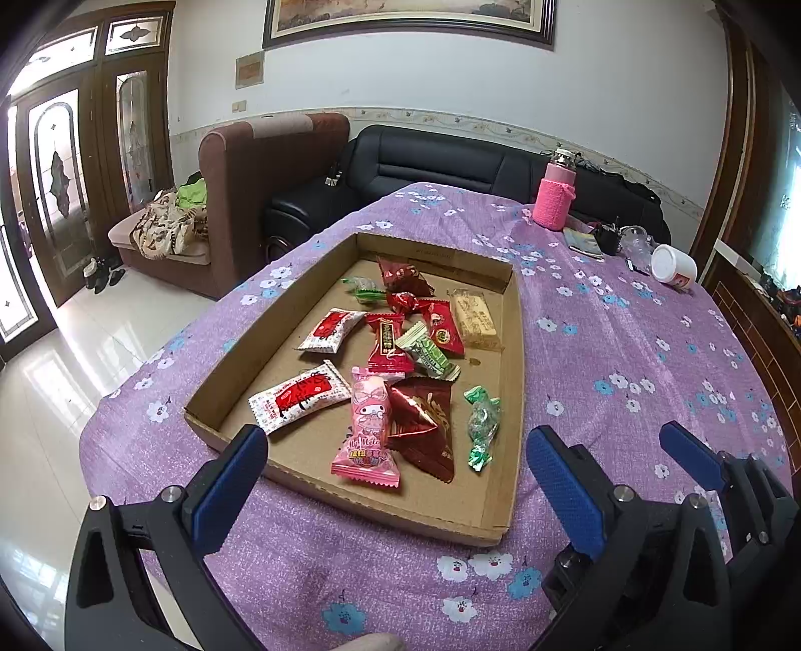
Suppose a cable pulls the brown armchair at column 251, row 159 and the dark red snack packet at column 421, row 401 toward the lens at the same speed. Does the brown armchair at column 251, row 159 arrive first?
no
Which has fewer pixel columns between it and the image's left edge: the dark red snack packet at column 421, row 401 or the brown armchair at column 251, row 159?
the brown armchair
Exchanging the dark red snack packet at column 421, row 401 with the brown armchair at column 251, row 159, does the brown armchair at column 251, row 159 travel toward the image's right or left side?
right
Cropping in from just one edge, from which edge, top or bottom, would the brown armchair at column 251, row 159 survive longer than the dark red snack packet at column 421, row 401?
bottom
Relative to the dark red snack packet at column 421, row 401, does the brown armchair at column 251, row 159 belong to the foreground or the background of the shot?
the background
